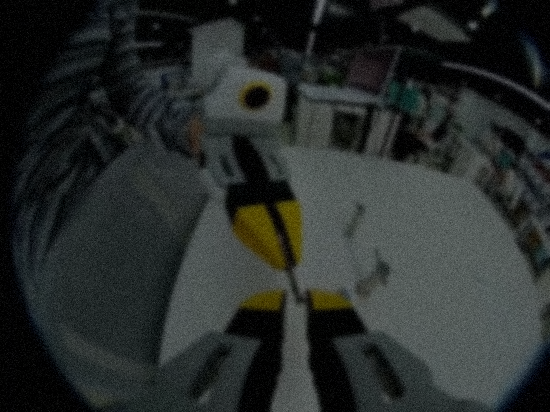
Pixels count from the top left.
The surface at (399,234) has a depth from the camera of 301 millimetres.
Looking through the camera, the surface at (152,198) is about 235 millimetres away.
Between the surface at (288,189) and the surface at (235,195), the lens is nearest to the surface at (235,195).
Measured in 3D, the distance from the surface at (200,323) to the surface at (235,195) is 178 millimetres.
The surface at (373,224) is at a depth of 318 millimetres.
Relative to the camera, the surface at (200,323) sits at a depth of 176 millimetres.
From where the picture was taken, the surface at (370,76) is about 495 millimetres away.
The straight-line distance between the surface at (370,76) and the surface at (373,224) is 578 millimetres.
